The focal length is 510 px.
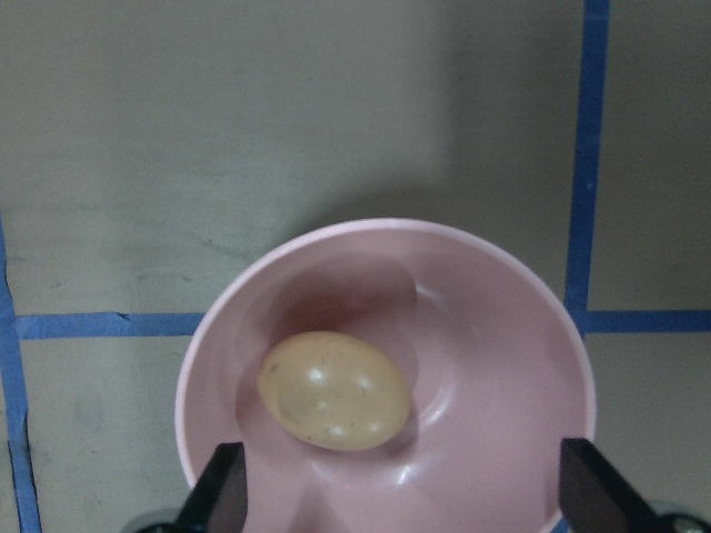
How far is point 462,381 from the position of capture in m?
0.21

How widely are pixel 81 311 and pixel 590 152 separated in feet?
0.71

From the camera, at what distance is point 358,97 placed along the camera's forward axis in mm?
200

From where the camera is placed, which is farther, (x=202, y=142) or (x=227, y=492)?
(x=202, y=142)

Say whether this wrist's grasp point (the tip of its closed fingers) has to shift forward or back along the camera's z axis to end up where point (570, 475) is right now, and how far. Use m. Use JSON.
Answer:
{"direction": "back", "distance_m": 0.022}

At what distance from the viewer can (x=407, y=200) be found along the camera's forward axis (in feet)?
0.68

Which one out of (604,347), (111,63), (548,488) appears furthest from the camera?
(604,347)

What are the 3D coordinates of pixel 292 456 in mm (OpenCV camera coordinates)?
(-28, 78, 211)

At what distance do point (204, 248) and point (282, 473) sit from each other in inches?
3.76

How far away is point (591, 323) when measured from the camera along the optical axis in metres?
0.22

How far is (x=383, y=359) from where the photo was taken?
19.3cm

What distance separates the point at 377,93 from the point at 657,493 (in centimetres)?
21.6

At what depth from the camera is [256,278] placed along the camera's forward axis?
0.527 ft

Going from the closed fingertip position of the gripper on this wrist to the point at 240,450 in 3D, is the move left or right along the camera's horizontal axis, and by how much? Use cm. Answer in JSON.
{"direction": "left", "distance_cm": 4.5}

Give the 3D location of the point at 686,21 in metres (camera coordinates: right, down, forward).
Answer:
(0.125, -0.094, 0.196)

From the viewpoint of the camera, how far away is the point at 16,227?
0.21 metres

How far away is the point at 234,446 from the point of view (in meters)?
0.14

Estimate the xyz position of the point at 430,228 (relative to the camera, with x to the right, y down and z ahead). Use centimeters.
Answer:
(2.1, -1.1, 15.3)

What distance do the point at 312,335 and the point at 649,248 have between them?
0.14 m

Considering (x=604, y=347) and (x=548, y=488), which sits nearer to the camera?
(x=548, y=488)

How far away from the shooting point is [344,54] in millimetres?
197

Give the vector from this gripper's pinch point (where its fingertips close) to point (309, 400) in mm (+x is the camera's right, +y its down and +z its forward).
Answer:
(-30, -10, 26)

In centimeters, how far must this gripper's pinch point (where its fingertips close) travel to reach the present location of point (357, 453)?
6.2

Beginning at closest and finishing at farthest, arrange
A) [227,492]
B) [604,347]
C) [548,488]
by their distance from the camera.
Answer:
[227,492], [548,488], [604,347]

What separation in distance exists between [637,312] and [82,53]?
24.6 cm

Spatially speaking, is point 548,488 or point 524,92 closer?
point 548,488

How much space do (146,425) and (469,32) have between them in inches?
8.29
